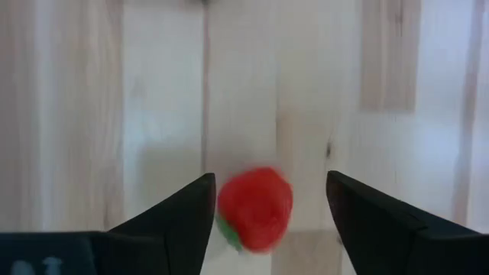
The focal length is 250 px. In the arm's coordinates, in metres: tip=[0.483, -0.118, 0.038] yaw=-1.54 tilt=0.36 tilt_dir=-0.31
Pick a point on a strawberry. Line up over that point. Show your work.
Strawberry: at (256, 208)
Spot straight below the gripper: (258, 172)
Gap right in the image ≈ -0.003 m
Gap up in the image ≈ -0.017 m
Image right, in the arm's axes = (cos(yaw), sin(yaw)) = (cos(-1.54), sin(-1.54)) = (0.031, -1.000)
Image up, in the arm's axes = (-sin(yaw), cos(yaw)) = (1.000, 0.031)
Move = gap right × image right + gap up × image up = -0.003 × (0.031, -1.000) + (-0.017) × (1.000, 0.031) = (-0.017, 0.002) m
Goal = tip + move = (0.483, -0.118) + (-0.017, 0.002) = (0.466, -0.116) m
Length of the move = √((-0.017)² + 0.002²) = 0.017 m
Already lined up (within 0.02 m)? 0.017 < 0.02, so yes
